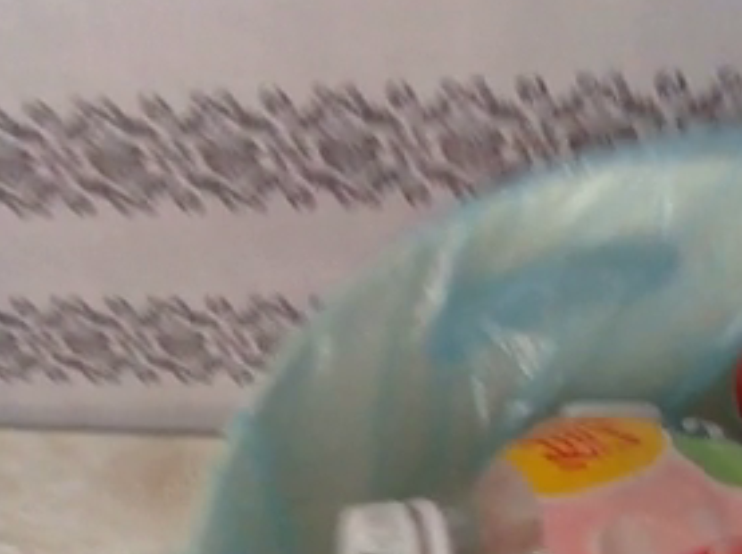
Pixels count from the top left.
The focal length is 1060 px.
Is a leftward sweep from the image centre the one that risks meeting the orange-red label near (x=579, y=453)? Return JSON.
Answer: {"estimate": "no"}
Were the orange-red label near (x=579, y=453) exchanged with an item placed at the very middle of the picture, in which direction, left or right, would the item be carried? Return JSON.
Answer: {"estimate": "right"}
